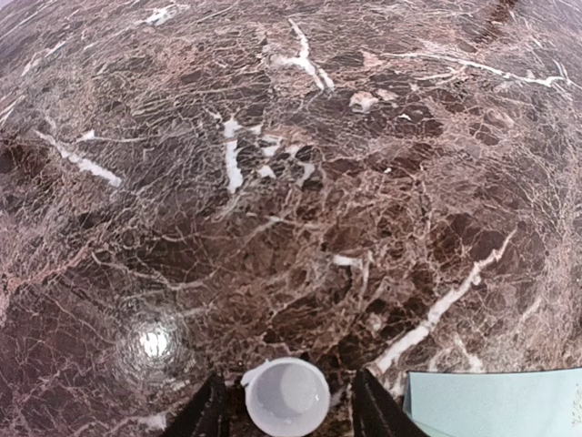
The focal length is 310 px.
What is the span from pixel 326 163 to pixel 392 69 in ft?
0.259

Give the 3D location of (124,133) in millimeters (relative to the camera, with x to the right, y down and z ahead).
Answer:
(-80, -43, 139)

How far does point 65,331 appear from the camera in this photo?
0.338 feet

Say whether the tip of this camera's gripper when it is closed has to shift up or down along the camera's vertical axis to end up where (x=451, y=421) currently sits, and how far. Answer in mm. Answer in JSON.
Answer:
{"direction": "down", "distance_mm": 23}

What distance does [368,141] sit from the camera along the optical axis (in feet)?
0.447

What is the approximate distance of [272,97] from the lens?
146 mm

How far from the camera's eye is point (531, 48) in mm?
182

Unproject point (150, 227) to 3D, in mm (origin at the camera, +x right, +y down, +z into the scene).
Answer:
(-55, 3, 121)

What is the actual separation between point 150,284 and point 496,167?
17.0 cm

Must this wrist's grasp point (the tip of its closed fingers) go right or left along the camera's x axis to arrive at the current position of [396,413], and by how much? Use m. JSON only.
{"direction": "right", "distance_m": 0.026}

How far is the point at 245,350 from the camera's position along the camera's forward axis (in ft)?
0.340

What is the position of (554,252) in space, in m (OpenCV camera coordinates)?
(0.137, 0.017, 0.116)

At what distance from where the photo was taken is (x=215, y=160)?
0.433 ft

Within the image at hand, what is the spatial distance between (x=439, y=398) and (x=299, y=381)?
60 millimetres

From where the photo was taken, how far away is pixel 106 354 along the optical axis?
101mm

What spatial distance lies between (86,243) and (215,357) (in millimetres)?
74

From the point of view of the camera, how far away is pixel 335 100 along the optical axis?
145 millimetres

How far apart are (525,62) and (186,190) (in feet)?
0.853

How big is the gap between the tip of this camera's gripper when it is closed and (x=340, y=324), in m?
0.028

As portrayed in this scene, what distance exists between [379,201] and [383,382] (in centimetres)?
7.2

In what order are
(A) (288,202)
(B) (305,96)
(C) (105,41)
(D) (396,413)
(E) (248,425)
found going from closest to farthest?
1. (D) (396,413)
2. (E) (248,425)
3. (A) (288,202)
4. (B) (305,96)
5. (C) (105,41)

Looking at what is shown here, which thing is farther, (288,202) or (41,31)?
(41,31)

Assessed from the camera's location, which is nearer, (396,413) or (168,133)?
(396,413)

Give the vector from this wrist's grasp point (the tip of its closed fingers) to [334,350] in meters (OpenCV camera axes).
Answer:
(0.016, -0.008, 0.011)

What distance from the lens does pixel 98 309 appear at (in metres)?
0.107

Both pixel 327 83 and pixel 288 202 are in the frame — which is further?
pixel 327 83

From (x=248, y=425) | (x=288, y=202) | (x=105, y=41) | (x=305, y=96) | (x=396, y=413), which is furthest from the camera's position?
(x=105, y=41)
